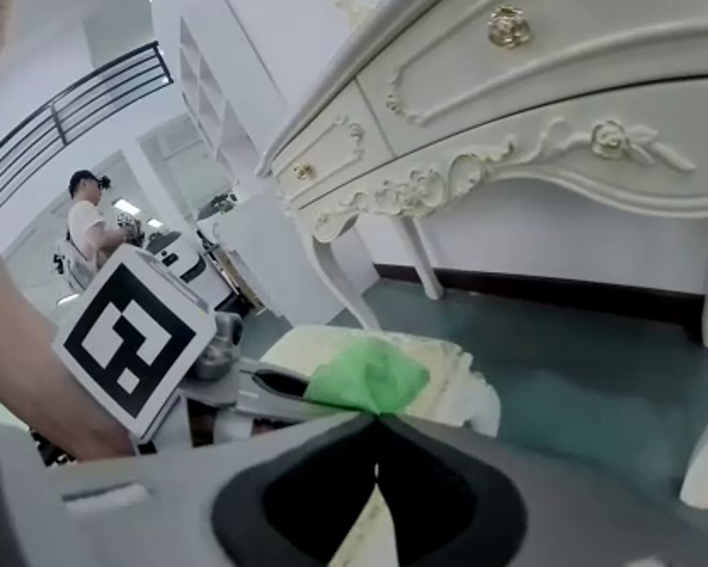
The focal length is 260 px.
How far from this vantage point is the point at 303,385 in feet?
0.644

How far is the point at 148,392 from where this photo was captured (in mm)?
94

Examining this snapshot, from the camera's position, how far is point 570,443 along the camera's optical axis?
0.391 meters

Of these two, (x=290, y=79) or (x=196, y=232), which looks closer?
(x=290, y=79)

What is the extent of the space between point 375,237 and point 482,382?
3.755 feet

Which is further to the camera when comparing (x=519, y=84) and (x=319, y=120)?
(x=319, y=120)

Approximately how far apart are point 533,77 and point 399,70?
0.491 ft

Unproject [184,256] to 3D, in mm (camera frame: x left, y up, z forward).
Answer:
(1712, 272, 2357)

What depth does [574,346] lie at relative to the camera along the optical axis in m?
0.558

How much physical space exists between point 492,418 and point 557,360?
428 mm

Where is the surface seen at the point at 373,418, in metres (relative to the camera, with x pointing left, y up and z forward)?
(-0.008, -0.057, 0.100)

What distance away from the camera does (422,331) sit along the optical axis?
989mm

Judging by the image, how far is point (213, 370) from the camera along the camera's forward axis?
0.413 ft

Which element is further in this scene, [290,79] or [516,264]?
[290,79]

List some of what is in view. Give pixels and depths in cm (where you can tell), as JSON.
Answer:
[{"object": "cloth", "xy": [368, 375], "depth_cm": 18.6}, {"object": "white ornate dressing table", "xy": [599, 74]}]

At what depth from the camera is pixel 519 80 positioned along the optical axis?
5.84 inches

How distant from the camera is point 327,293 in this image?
1.439 m

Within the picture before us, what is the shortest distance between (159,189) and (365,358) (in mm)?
3586
